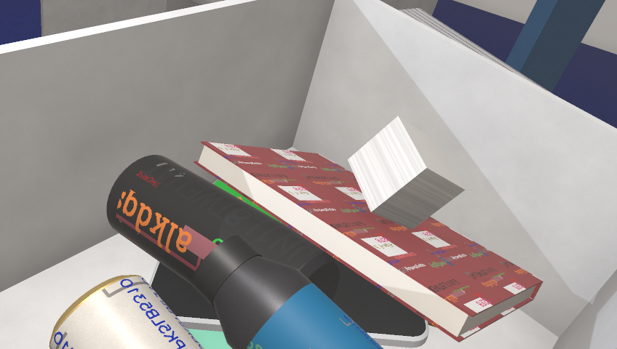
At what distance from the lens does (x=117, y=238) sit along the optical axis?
0.426 m

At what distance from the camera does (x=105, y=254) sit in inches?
16.22

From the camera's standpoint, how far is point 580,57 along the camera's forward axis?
304.6cm

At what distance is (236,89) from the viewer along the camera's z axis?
1.450ft

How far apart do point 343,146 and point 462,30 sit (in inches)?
101.75

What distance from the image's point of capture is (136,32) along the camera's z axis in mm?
334

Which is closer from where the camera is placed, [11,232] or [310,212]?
[310,212]

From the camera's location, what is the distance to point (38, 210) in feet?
1.161

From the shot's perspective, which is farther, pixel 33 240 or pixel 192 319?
pixel 33 240

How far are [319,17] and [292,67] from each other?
47 millimetres

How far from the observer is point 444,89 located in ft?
1.463

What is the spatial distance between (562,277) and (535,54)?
1676 millimetres

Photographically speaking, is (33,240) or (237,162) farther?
(33,240)

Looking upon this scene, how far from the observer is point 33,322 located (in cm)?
35.8

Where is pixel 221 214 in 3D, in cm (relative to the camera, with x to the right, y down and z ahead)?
(-4.5, 2.1, 30.3)

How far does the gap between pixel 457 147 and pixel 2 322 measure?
1.104 feet

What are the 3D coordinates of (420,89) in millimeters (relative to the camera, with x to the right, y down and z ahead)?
(88, -66, 459)
